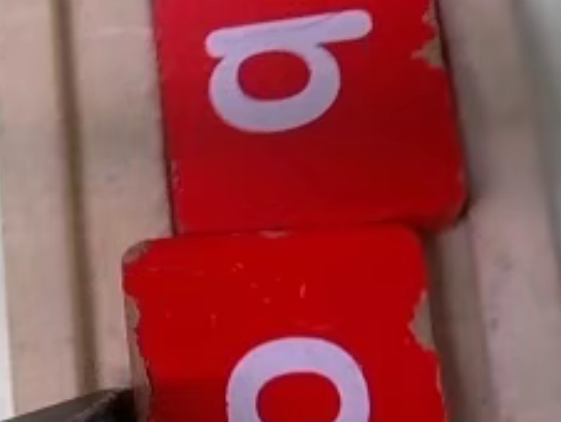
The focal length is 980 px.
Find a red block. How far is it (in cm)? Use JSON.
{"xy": [306, 83], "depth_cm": 11.0}
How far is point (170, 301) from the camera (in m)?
0.101
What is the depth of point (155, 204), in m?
0.112
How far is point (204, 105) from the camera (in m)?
0.109
